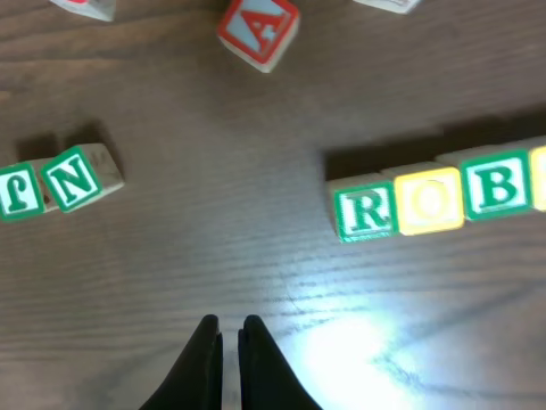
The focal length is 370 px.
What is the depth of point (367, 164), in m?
0.208
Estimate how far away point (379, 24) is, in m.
0.193
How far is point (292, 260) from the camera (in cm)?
22.5
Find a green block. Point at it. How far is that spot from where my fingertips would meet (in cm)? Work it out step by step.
Where the fingertips would meet: at (224, 336), depth ≈ 9.5 cm
Green block: at (14, 183), depth ≈ 20.7 cm
Ahead = object depth − fingertip depth = 20.7 − 9.5 = 11.2 cm
Right of the fingertips ≈ -11.9 cm
Down from the fingertips ≈ -4.6 cm
Straight-line distance = √(ahead² + right² + down²) = √(11.2² + (-11.9)² + (-4.6)²) = 17.0 cm
